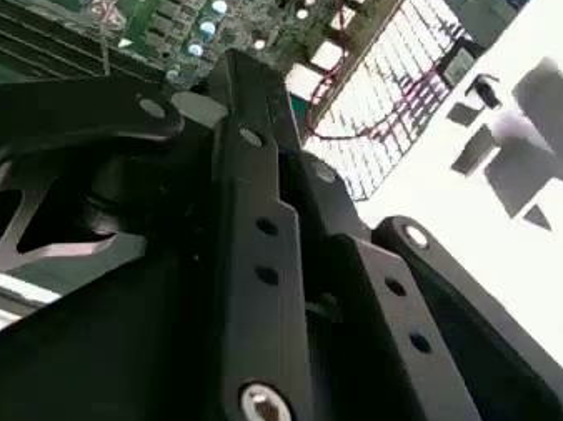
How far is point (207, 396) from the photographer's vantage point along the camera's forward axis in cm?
6.5

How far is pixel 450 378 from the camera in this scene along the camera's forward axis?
8.7cm

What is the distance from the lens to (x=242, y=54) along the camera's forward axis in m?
0.160

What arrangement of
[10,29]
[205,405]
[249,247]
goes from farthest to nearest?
[10,29], [249,247], [205,405]

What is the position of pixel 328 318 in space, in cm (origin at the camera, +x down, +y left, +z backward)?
(1.5, -0.7, -9.9)

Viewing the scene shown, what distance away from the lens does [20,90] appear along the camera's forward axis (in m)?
0.096

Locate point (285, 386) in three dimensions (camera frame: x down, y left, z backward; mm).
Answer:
(18, 0, -71)

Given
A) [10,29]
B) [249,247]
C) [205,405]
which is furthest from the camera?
[10,29]

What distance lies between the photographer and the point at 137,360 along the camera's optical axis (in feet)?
0.243

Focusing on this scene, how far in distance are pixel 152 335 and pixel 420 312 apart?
0.040 m

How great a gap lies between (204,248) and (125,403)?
27 mm

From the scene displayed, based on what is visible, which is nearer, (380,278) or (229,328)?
(229,328)

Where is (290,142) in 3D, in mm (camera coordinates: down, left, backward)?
(-14, -2, -136)

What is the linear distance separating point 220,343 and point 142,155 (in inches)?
1.87

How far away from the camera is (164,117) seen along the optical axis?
0.366 feet

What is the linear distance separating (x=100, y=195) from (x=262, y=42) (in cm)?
24.7

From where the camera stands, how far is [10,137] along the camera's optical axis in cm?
8.7

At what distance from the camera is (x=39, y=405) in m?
0.063

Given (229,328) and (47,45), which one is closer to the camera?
(229,328)

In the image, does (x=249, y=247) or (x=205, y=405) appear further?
(x=249, y=247)

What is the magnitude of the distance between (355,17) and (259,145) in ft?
0.776

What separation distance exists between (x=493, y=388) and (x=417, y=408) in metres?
0.035

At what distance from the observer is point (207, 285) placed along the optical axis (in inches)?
3.25
